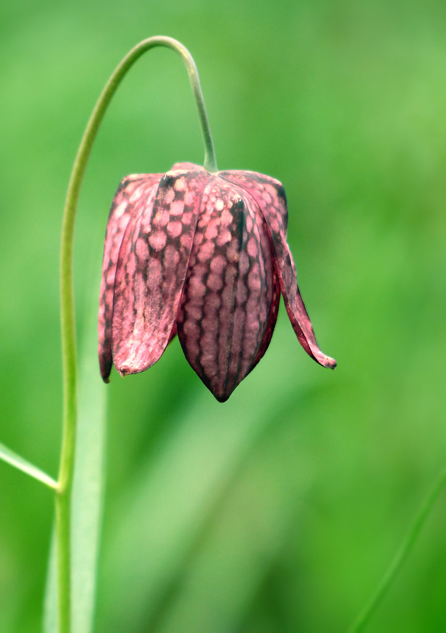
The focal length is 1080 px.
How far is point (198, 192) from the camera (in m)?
0.177
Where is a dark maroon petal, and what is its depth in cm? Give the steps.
Location: (227, 289)
Edge pixels: (220, 401), (234, 186)
Size in the image = √((234 − 220)² + (401 − 186)²) = 215 px
Actual size ≈ 3.5 cm
Depth = focal length × actual size / size in the image = 1080 × 3.5 / 215 = 17.6 cm
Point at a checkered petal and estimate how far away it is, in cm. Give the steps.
Location: (154, 269)
Edge pixels: (125, 373), (182, 166)
Size in the image = √((182 − 125)² + (373 − 166)²) = 215 px
Actual size ≈ 3.5 cm
Depth = focal length × actual size / size in the image = 1080 × 3.5 / 215 = 17.6 cm
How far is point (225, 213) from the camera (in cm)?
17.5
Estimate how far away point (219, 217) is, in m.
0.175
